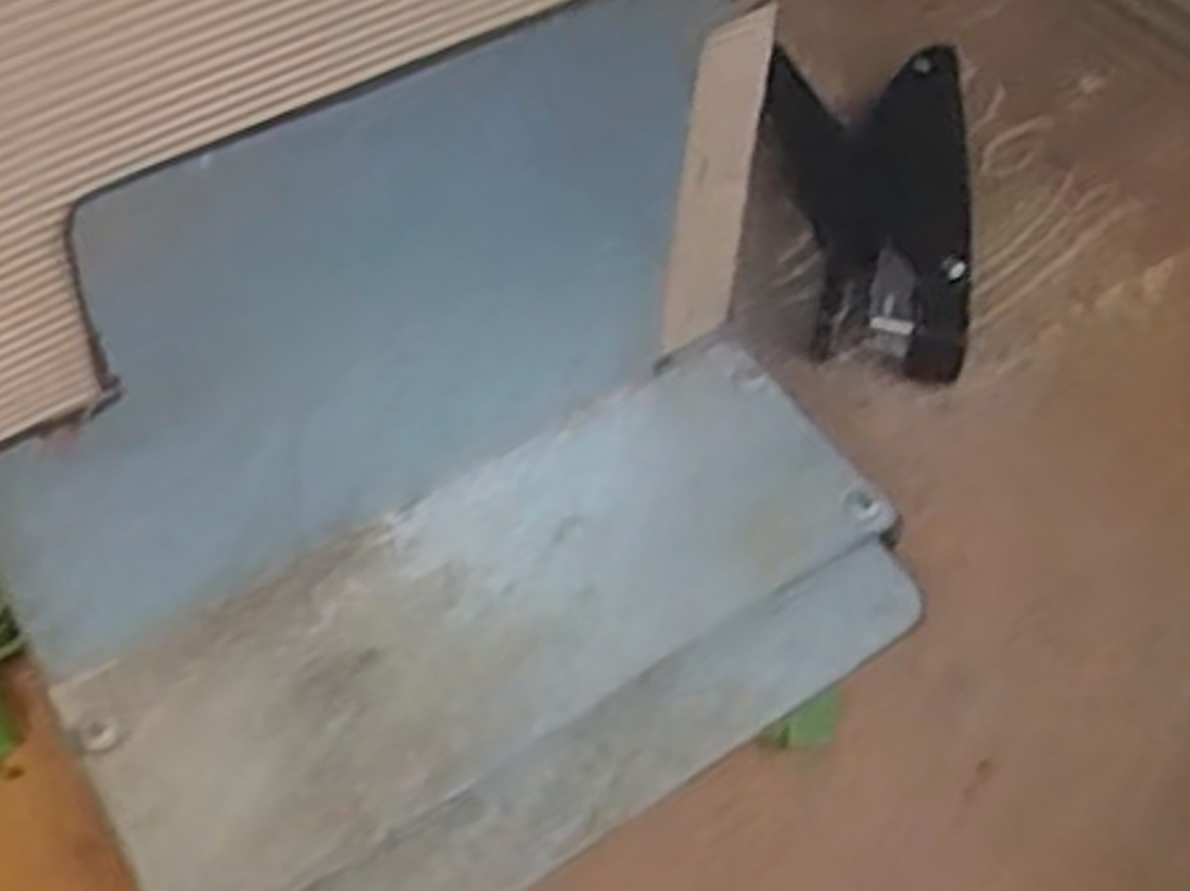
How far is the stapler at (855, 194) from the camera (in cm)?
54.0
